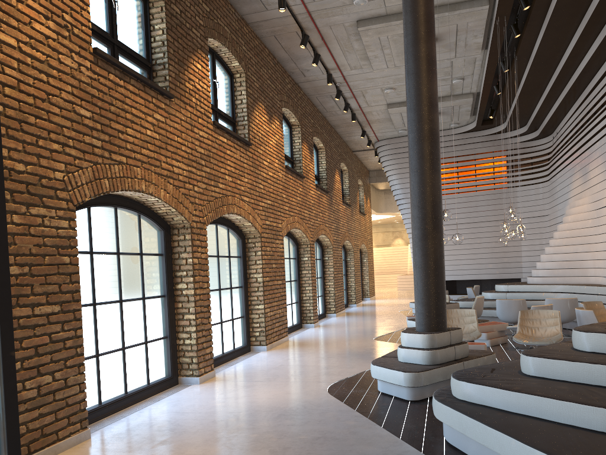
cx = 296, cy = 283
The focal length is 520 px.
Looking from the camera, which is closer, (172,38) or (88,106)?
(88,106)

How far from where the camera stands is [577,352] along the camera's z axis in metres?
4.34

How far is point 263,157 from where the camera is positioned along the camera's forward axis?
10.3 meters

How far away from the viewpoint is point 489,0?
30.5 ft

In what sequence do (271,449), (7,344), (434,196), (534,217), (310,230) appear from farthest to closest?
(534,217) → (310,230) → (434,196) → (271,449) → (7,344)

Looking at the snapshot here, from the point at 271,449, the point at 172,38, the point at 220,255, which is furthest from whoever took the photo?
the point at 220,255

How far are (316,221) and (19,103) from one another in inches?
412

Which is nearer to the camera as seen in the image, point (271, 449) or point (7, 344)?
point (7, 344)

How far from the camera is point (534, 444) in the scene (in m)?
3.26

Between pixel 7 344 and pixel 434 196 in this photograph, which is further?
pixel 434 196

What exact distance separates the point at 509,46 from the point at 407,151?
7.61m

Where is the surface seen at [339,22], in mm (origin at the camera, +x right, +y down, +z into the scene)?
(801, -4924, 9847)

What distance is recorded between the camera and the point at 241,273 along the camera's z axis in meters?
9.90

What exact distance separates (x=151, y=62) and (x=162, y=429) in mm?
4687

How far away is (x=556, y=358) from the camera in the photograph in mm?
4139

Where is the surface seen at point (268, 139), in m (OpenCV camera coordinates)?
(-0.57, -2.96, 10.71)

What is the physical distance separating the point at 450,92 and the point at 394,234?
25.7 metres

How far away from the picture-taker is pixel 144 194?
6185 millimetres

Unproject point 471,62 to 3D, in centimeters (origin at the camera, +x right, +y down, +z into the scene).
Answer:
(405, -514, 1211)

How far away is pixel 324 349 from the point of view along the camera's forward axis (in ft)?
32.5

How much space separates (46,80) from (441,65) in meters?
9.98

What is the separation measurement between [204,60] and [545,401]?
6.69 meters

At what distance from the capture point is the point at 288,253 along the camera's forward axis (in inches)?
512
